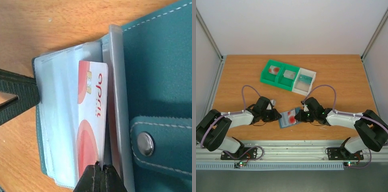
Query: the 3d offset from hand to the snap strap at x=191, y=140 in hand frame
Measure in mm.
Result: 31 mm to the right, 29 mm up, 13 mm back
